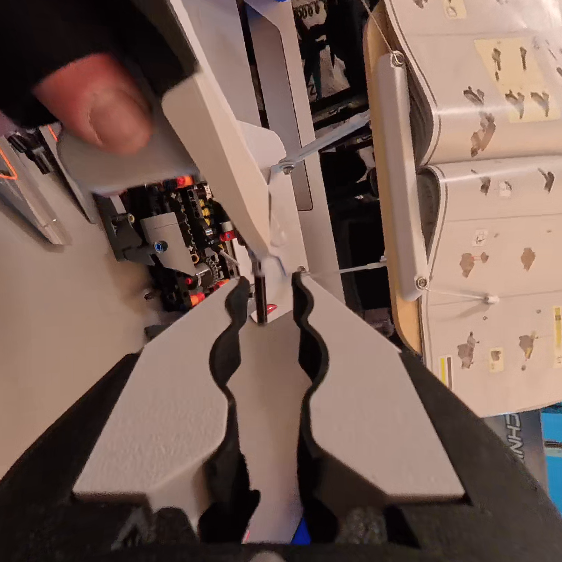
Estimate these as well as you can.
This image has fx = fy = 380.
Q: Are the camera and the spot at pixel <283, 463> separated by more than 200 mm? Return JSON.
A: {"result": true}
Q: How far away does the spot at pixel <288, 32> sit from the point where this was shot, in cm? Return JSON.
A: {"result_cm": 60.2}
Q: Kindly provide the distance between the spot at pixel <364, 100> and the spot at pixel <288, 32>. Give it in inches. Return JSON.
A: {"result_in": 59.8}
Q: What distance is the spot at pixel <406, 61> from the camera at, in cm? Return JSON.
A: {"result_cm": 34.1}
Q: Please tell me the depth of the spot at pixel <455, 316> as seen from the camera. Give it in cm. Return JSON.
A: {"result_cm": 35.9}
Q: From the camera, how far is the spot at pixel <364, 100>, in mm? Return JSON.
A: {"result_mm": 1976}
